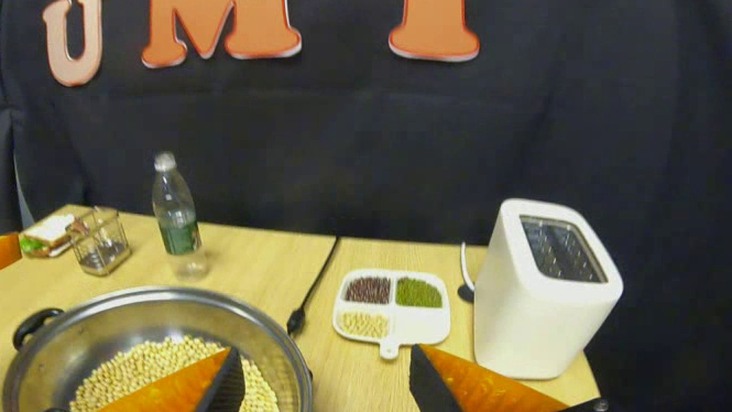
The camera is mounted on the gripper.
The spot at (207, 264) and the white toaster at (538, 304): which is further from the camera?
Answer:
The spot at (207, 264)
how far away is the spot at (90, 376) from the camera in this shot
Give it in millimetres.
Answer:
243 millimetres
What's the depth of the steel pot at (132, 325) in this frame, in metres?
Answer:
0.304 metres
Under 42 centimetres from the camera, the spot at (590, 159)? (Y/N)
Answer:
N
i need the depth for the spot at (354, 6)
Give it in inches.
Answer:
20.6 inches
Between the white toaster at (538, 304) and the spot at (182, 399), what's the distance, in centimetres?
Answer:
28.9 centimetres
